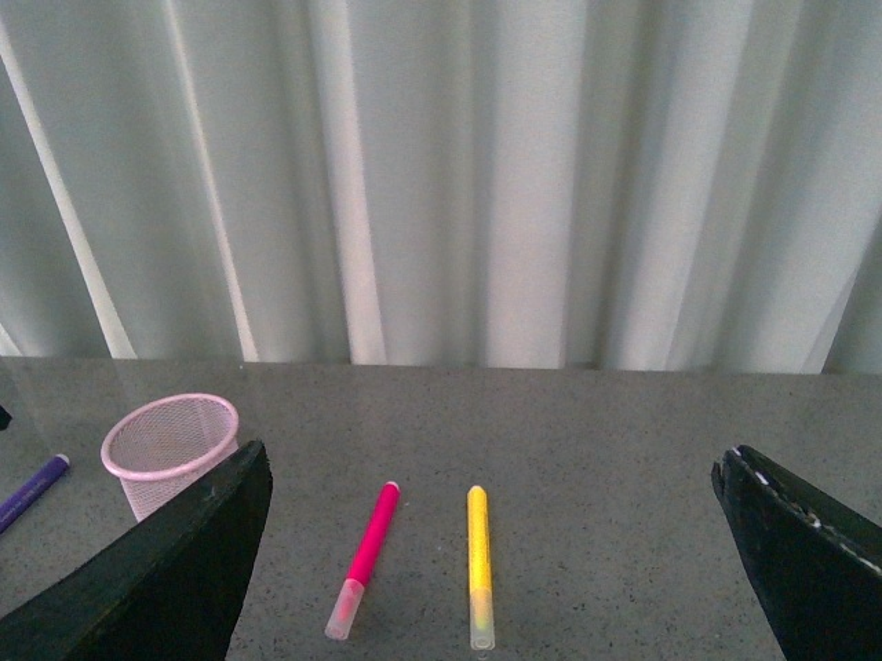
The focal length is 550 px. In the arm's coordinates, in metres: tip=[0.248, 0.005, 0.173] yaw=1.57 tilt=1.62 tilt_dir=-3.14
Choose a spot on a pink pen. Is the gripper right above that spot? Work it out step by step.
Pink pen: at (365, 559)
Going straight down, the gripper lands: below the image
Error right in the image ~ -0.072 m
Error up in the image ~ 0.203 m
Image right, in the arm's axes = (cos(yaw), sin(yaw)) = (cos(1.57), sin(1.57)) = (0.001, 1.000)
Image up, in the arm's axes = (-sin(yaw), cos(yaw)) = (-1.000, 0.001)
Move = error right * image right + error up * image up = -0.072 * (0.001, 1.000) + 0.203 * (-1.000, 0.001) = (-0.203, -0.072) m
Goal = tip + move = (0.248, 0.005) + (-0.203, -0.072) = (0.045, -0.067) m
Length of the move = sqrt((-0.203)**2 + (-0.072)**2) = 0.215 m
Lined up (within 0.02 m)? 0.215 >= 0.02, so no
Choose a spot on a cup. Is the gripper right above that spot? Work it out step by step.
Cup: at (168, 448)
Going straight down, the gripper lands: below the image
Error right in the image ~ -0.238 m
Error up in the image ~ 0.275 m
Image right, in the arm's axes = (cos(yaw), sin(yaw)) = (cos(1.57), sin(1.57)) = (0.001, 1.000)
Image up, in the arm's axes = (-sin(yaw), cos(yaw)) = (-1.000, 0.001)
Move = error right * image right + error up * image up = -0.238 * (0.001, 1.000) + 0.275 * (-1.000, 0.001) = (-0.275, -0.238) m
Goal = tip + move = (0.248, 0.005) + (-0.275, -0.238) = (-0.027, -0.233) m
Length of the move = sqrt((-0.275)**2 + (-0.238)**2) = 0.364 m
Lined up (within 0.02 m)? 0.364 >= 0.02, so no
